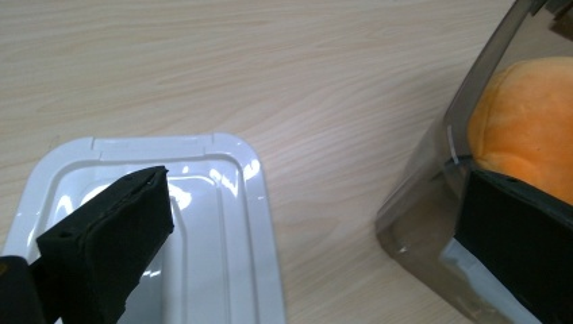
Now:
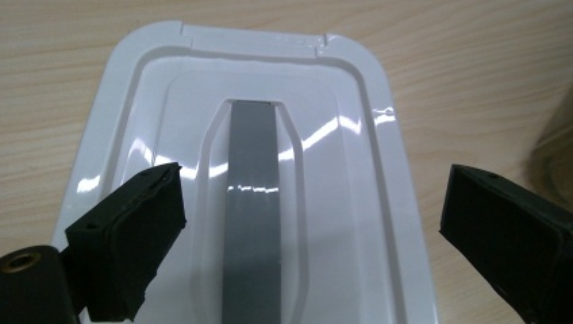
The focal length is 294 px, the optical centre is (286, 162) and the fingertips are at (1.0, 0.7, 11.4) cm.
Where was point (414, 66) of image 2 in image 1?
[292, 147]
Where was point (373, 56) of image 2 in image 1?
[250, 147]
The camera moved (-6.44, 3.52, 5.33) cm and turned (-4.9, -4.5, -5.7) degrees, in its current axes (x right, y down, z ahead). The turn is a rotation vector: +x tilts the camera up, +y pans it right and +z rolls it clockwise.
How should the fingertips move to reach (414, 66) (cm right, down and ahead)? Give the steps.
Match in image 1: (292, 147)
Lens distortion: small
With the camera's turn undone = (292, 147) rotated by (4.9, 4.5, 5.7) degrees = (318, 123)
Disparity in x = 318 - 414 = -96 px
Pixels from centre = 318 - 286 = 32 px
Depth = (focal length · move right - pixels from centre · move ahead) / disparity = (294 · (-6.44) - 32 · 5.33) / (-96) = (-1893.36 - 170.56) / (-96) = -2063.92 / (-96) = 21.5 cm
Right of the camera = (x - centre x) · depth / focal length = (414 - 286) · 21.5 / 294 = 9.4 cm
Down from the camera = (y - centre y) · depth / focal length = (66 - 162) · 21.5 / 294 = -7.0 cm
From the fingertips = (right, down, depth) - fingertips = (9.4, -7.0, 21.5) - (1.0, 0.7, 11.4) = (8.4, -7.7, 10.1) cm
Between the fingers? no
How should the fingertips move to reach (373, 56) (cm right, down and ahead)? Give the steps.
Match in image 1: (250, 147)
Lens distortion: small
With the camera's turn undone = (250, 147) rotated by (4.9, 4.5, 5.7) degrees = (276, 119)
Disparity in x = 276 - 373 = -97 px
Pixels from centre = 276 - 286 = -10 px
Depth = (focal length · move right - pixels from centre · move ahead) / disparity = (294 · (-6.44) - (-10) · 5.33) / (-97) = (-1893.36 - (-53.3)) / (-97) = -1840.06 / (-97) = 19.0 cm
Right of the camera = (x - centre x) · depth / focal length = (373 - 286) · 19.0 / 294 = 5.6 cm
Down from the camera = (y - centre y) · depth / focal length = (56 - 162) · 19.0 / 294 = -6.9 cm
From the fingertips = (right, down, depth) - fingertips = (5.6, -6.9, 19.0) - (1.0, 0.7, 11.4) = (4.6, -7.6, 7.6) cm
Between the fingers? no
